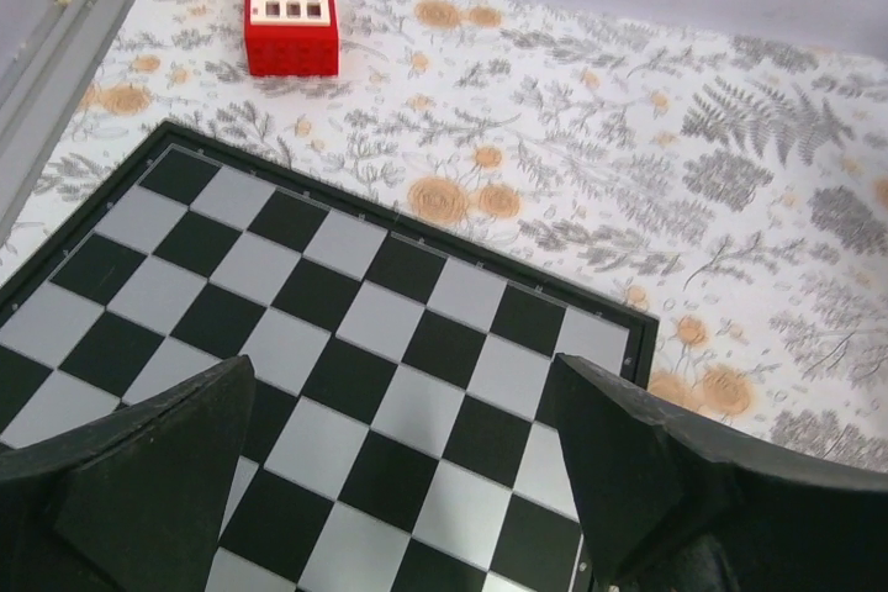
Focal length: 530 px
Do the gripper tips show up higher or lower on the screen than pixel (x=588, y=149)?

lower

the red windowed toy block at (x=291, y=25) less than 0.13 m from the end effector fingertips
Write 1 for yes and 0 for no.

0

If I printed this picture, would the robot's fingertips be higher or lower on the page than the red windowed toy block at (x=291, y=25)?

lower

